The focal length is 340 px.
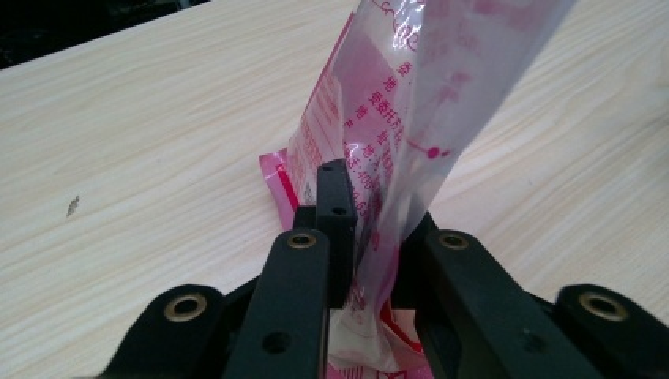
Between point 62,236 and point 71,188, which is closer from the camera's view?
point 62,236

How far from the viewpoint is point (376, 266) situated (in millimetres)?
81

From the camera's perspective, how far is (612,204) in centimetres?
19.2

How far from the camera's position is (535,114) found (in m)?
0.239

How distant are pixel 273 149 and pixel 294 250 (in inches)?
6.85

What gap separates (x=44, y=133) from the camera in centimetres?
26.7

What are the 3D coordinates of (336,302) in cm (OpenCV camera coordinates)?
(0.1, 2.8, 8.5)

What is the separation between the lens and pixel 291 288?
0.061 meters

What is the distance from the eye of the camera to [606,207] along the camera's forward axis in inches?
7.54

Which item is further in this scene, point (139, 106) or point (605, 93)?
point (139, 106)

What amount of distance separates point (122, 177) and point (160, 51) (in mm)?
157

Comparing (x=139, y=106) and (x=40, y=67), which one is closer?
(x=139, y=106)

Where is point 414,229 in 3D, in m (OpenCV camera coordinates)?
(0.019, 0.010, 0.084)

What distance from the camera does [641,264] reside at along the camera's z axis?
0.171m

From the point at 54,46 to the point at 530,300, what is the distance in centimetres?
194.2

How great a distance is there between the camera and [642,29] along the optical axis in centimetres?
28.8

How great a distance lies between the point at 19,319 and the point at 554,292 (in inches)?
10.83

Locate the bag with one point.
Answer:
[411,119]
